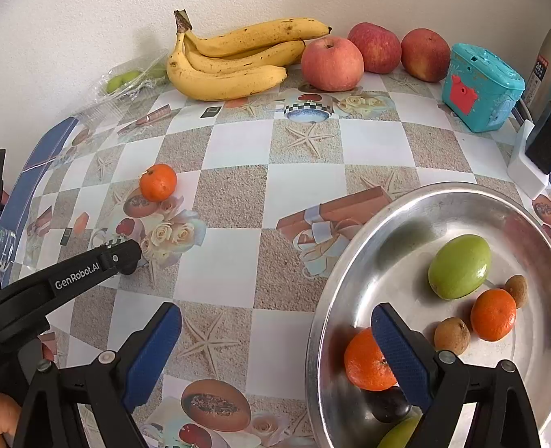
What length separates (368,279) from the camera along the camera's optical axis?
0.148 meters

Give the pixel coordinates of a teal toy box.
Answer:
[480,87]

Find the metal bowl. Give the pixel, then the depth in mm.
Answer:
(361, 241), 138 mm

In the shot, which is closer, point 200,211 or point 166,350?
point 166,350

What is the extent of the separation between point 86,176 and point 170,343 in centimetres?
30.2

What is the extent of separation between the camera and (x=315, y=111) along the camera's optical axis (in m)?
0.237

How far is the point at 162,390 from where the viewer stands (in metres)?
0.142

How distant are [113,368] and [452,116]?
1.139 feet

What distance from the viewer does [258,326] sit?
0.515ft

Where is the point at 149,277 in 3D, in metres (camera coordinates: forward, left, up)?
(0.187, 0.107, -0.044)

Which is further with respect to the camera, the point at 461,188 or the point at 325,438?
the point at 461,188

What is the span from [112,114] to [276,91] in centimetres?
30.3

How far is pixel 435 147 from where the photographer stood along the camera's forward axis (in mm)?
198

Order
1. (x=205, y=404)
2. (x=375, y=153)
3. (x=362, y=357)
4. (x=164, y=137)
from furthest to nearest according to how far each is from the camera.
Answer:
(x=164, y=137)
(x=375, y=153)
(x=205, y=404)
(x=362, y=357)

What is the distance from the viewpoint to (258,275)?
17.3cm

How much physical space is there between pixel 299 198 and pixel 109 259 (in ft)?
0.510

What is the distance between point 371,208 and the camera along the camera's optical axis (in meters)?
0.181

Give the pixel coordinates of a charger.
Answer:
[547,143]

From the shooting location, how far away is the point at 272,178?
0.680 ft

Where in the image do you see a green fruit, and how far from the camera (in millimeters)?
(459, 267), 119 millimeters

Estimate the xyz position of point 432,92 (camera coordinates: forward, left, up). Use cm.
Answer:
(23.9, -20.0, 17.1)

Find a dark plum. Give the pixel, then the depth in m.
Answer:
[388, 405], 0.103 m
